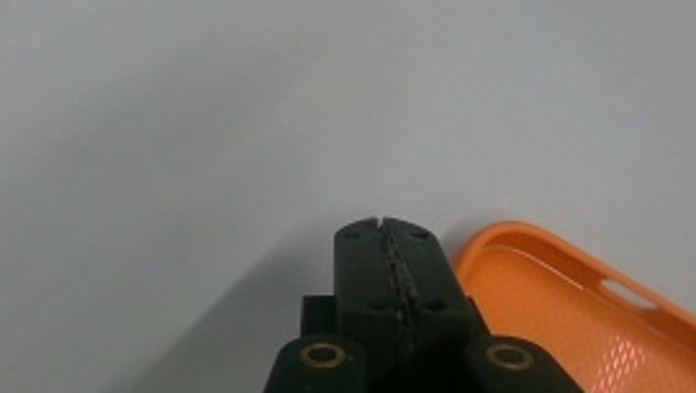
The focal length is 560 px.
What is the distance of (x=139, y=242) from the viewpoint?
0.118m

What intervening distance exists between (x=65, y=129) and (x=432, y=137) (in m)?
0.087

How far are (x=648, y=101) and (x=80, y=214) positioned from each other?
0.495ft

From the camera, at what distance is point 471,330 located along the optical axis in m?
0.077

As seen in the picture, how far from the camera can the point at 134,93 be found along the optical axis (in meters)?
0.133

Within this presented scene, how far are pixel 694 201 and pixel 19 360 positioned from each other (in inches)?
6.44

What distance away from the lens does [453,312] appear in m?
0.076

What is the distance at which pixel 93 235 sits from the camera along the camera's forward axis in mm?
117

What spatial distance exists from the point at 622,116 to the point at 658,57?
2.8 centimetres

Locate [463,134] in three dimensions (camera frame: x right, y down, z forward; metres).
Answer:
(0.029, -0.015, 0.144)

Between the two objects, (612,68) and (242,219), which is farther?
(612,68)

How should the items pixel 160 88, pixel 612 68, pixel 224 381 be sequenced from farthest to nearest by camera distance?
1. pixel 612 68
2. pixel 160 88
3. pixel 224 381

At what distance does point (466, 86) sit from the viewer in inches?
5.95

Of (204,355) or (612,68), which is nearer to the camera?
(204,355)

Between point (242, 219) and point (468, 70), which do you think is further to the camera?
point (468, 70)

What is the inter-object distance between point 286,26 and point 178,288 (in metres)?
0.075

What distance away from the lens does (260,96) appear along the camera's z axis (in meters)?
0.139

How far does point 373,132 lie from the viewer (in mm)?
140

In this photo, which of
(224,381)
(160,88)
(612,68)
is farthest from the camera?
(612,68)

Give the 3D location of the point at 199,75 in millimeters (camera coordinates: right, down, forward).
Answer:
(-37, -30, 138)

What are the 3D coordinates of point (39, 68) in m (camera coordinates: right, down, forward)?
(-0.073, -0.030, 0.131)

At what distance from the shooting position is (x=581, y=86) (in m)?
0.158

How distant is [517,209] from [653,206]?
0.038m
